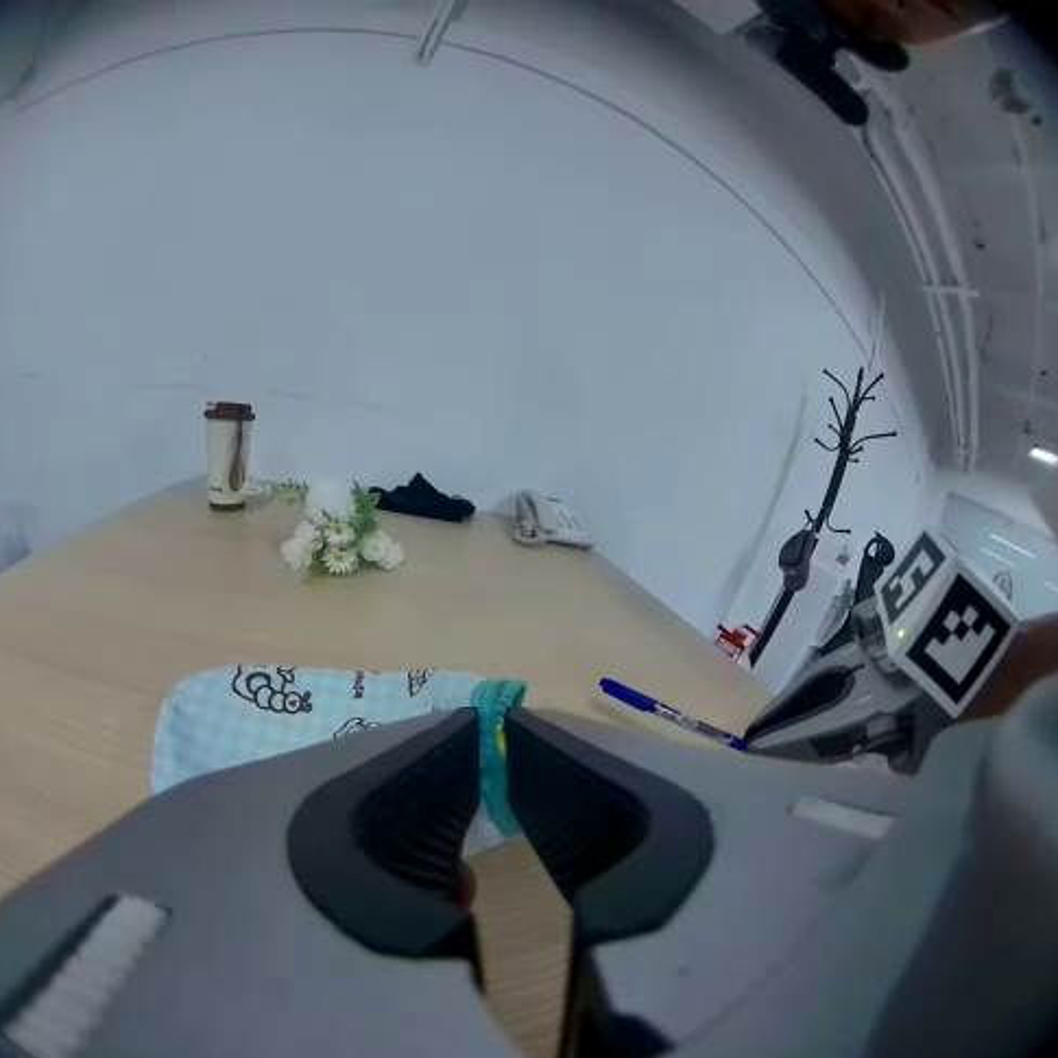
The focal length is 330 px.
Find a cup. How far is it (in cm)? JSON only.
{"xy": [227, 454], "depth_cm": 45.8}
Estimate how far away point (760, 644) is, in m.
1.236
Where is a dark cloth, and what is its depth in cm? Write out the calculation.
Location: (422, 500)
Opposite edges: (389, 490), (473, 504)
Apparent size = √((473 - 389)² + (504 - 490)²) = 85 px
Real size ≈ 21.0 cm
Depth = focal length · real size / apparent size = 330 · 21.0 / 85 = 81.5 cm
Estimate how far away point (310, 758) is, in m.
0.071
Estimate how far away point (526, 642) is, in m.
0.374
